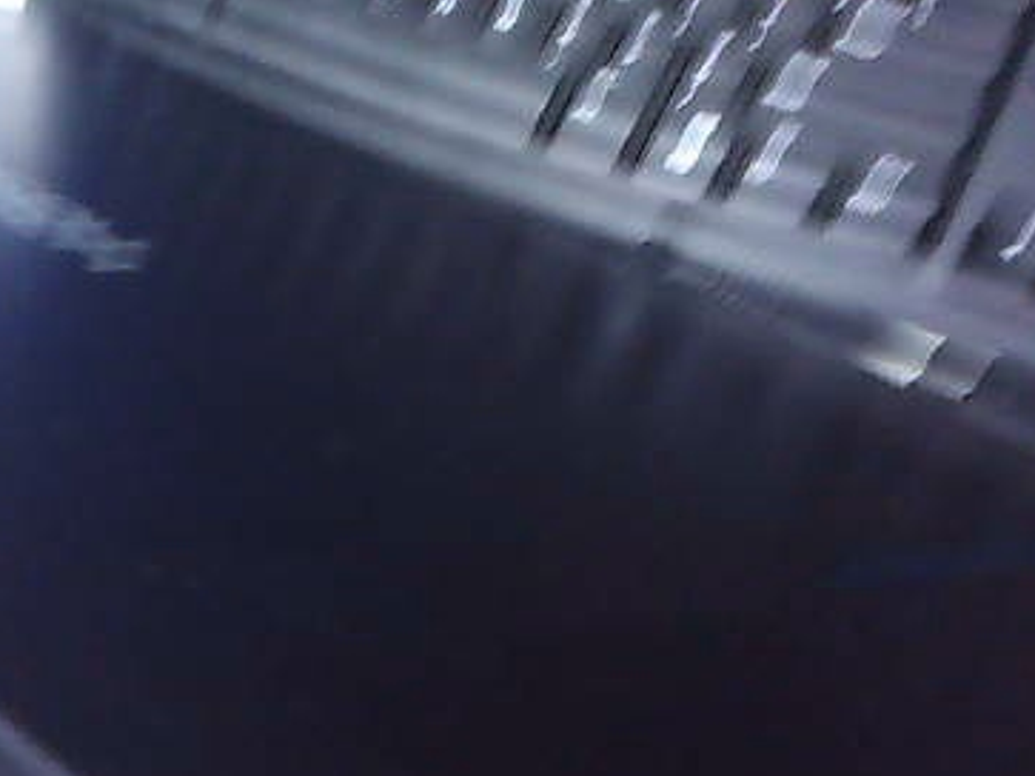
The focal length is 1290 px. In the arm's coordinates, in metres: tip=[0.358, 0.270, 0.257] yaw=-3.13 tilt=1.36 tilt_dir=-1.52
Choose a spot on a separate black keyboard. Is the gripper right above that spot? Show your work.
Separate black keyboard: at (851, 15)
Where the gripper would land: below the picture
Error right in the picture ≈ 0.111 m
Error up in the picture ≈ 0.228 m
Picture right, in the arm's axes = (cos(yaw), sin(yaw)) = (cos(-3.13), sin(-3.13)) = (-1.000, -0.012)
Picture up, in the arm's axes = (-sin(yaw), cos(yaw)) = (0.012, -1.000)
Move = error right × picture right + error up × picture up = 0.111 × (-1.000, -0.012) + 0.228 × (0.012, -1.000) = (-0.108, -0.229) m
Goal = tip + move = (0.358, 0.270) + (-0.108, -0.229) = (0.250, 0.041) m
Length of the move = √((-0.108)² + (-0.229)²) = 0.253 m
Lined up (within 0.02 m)? 0.253 ≥ 0.02, so no
